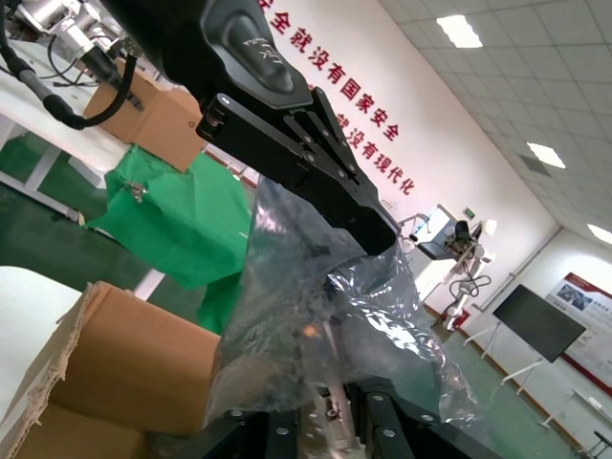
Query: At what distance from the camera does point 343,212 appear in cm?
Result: 17 cm.
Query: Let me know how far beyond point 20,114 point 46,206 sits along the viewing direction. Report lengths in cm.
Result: 102 cm.
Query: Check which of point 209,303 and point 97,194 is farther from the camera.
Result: Point 97,194.
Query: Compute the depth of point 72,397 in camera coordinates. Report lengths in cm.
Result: 42 cm.
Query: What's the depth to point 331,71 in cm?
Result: 562 cm.
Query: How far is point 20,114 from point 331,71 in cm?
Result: 521 cm.
